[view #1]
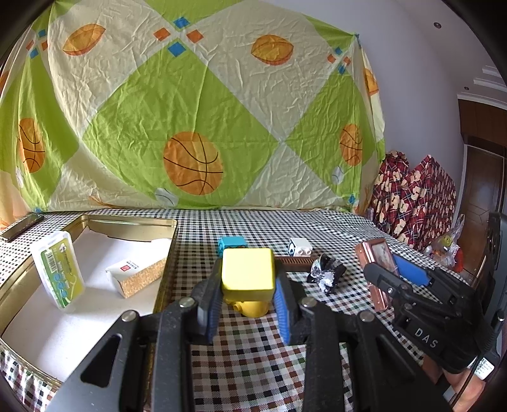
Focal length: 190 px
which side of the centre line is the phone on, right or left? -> Right
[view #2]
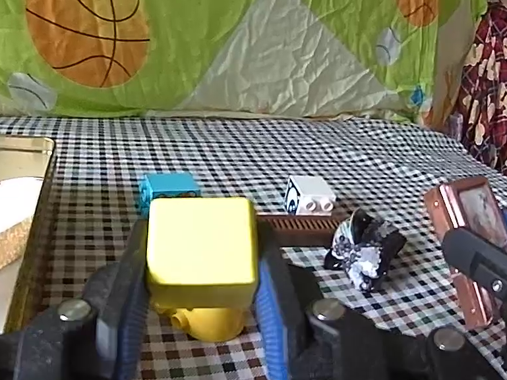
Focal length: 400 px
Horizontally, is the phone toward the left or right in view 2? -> Right
